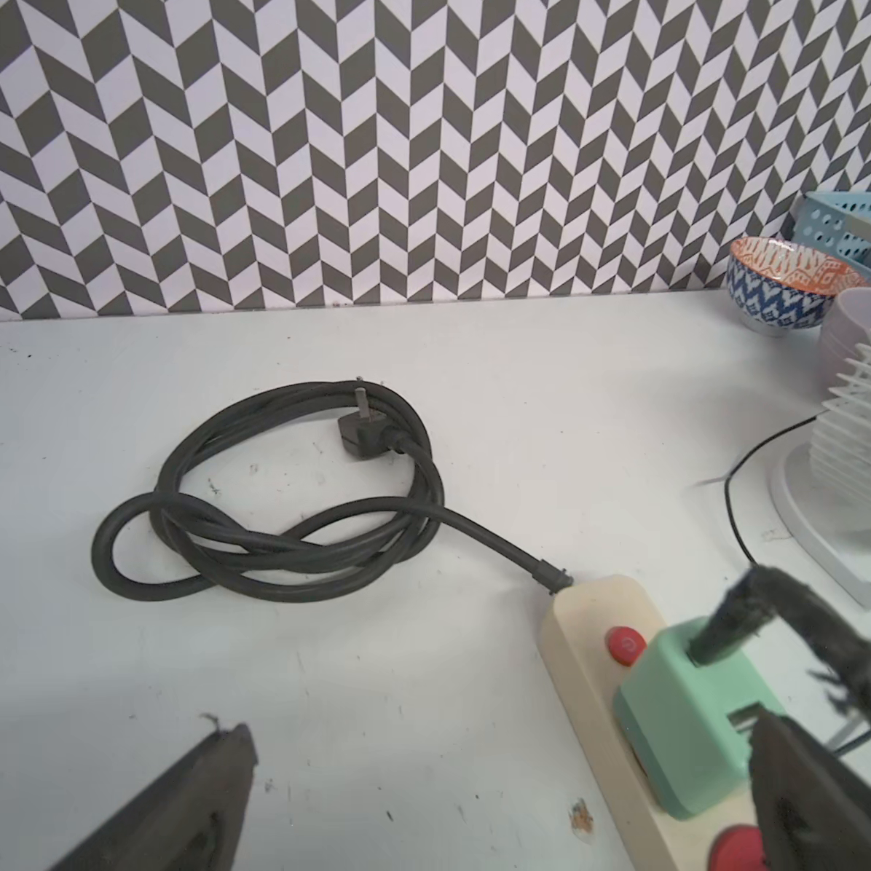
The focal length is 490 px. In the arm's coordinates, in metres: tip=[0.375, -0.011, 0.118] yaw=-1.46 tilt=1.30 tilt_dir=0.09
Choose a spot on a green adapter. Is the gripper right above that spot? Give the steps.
Green adapter: pixel (689, 708)
Going straight down, the gripper lands at: (420, 859)
Offset right in the picture ≈ 0.073 m
Offset up in the picture ≈ 0.022 m
Picture right, in the arm's axes = (cos(yaw), sin(yaw)) = (cos(-1.46), sin(-1.46)) = (0.111, -0.994)
Picture up, in the arm's axes = (-sin(yaw), cos(yaw)) = (0.994, 0.111)
Move = offset right × picture right + offset up × picture up = 0.073 × (0.111, -0.994) + 0.022 × (0.994, 0.111) = (0.030, -0.070) m
New position = tip + move = (0.375, -0.011) + (0.030, -0.070) = (0.405, -0.081) m
Distance to move = √(0.030² + (-0.070)²) = 0.076 m
Lined up (within 0.02 m)? 0.076 ≥ 0.02, so no
